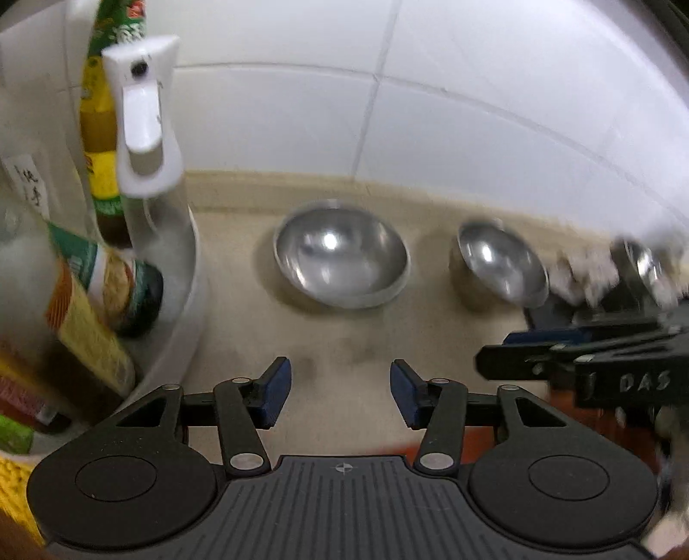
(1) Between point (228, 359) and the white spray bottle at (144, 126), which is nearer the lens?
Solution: The nearer one is the white spray bottle at (144, 126).
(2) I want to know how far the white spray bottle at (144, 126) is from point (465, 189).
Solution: I'd say 34.8 cm.
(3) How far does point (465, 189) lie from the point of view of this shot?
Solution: About 36.1 cm from the camera.
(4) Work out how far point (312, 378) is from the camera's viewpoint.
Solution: Its depth is about 23.8 cm.
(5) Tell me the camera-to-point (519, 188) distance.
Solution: It's about 35.8 cm away.
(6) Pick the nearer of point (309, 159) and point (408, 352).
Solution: It looks like point (408, 352) is nearer.
